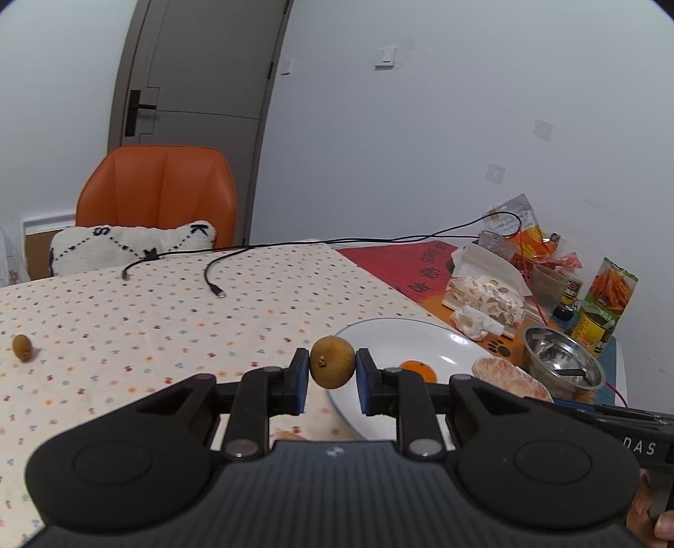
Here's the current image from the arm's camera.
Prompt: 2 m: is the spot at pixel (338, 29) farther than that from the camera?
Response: Nope

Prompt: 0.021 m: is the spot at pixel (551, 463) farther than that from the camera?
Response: Yep

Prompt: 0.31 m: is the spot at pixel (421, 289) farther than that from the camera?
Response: Yep

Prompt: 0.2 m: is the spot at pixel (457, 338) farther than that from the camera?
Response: Yep

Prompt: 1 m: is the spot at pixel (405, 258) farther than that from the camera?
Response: Nope

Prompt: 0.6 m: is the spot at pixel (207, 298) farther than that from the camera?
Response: Nope

